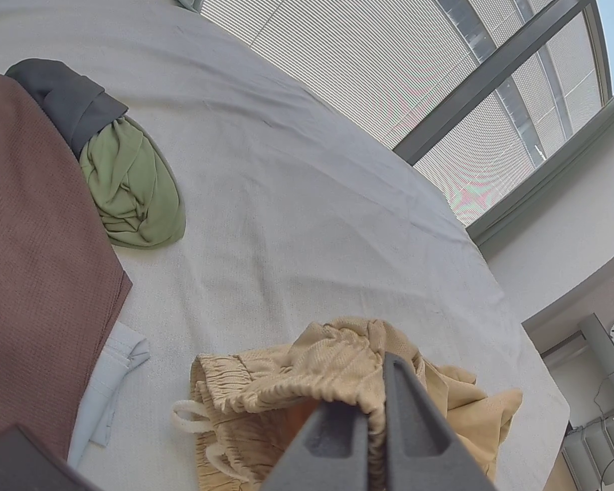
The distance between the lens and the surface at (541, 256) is 55.8 inches.
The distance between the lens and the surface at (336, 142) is 29.8 inches.
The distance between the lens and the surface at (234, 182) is 14.2 inches.
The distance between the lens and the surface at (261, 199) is 14.8 inches.
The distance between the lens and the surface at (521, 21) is 30.8 inches.
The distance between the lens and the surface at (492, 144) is 50.9 inches.
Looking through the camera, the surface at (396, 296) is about 16.9 inches away.
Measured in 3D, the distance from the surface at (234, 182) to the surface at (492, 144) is 65.6 inches.
